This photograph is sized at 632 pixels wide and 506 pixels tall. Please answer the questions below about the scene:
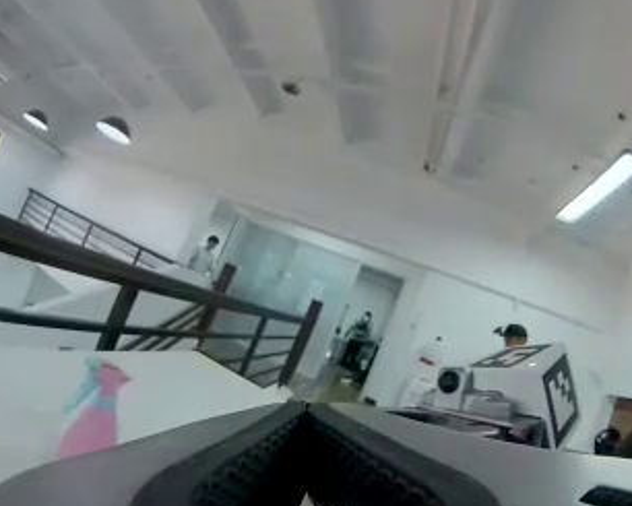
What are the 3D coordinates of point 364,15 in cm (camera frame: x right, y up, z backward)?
(51.9, 241.3, -270.8)

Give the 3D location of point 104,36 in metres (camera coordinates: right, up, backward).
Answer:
(-3.387, 3.547, -3.804)

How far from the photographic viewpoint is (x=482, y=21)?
77.16 inches

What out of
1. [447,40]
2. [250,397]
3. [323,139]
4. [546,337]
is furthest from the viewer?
[323,139]

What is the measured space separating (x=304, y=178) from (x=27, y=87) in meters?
6.45

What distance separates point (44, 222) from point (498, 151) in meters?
8.49

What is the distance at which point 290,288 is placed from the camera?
6.52 metres

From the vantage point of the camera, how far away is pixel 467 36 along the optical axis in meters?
2.11

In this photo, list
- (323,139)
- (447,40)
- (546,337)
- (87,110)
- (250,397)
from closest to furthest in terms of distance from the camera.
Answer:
1. (250,397)
2. (447,40)
3. (546,337)
4. (323,139)
5. (87,110)

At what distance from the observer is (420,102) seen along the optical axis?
341.4 cm

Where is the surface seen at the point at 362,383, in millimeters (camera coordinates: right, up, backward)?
(1033, -2847, -6509)

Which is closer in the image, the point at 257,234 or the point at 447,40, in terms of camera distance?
the point at 447,40

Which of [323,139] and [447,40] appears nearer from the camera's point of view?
[447,40]

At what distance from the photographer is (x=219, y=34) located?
346.1cm

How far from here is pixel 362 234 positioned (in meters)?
4.44

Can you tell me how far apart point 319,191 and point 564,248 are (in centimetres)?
369.8

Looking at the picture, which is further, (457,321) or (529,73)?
(457,321)

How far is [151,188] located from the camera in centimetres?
536.0

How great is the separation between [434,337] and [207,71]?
5.28 m

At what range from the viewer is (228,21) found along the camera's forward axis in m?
3.40

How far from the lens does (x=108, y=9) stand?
322.4 cm

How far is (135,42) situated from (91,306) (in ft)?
13.35

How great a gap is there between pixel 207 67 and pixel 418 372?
5404 millimetres
